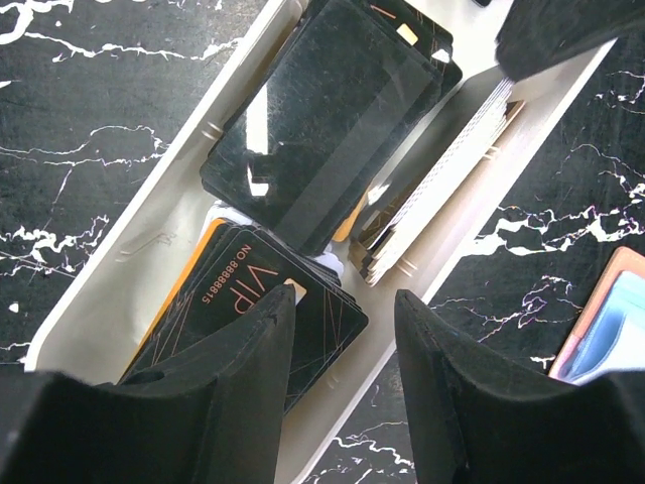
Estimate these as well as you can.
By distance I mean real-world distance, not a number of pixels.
Q1. distance point column 410, row 123 and point column 242, row 335
Round it.
A1. 0.11 meters.

Q2. the depth at point column 436, row 354? Round it.
A2. 0.09 meters.

Q3. which is deeper point column 547, row 159 or point column 410, row 123
A3. Point column 547, row 159.

Q4. Depth-wise, point column 261, row 81 or point column 242, row 335: which comes first?
A4. Point column 242, row 335.

Q5. Check whether the distance from the camera to point column 185, row 340 exceeds 0.082 meters.
A5. Yes.

Q6. Does the gap between the lens and point column 383, row 322 exceed 0.08 meters?
A6. Yes.

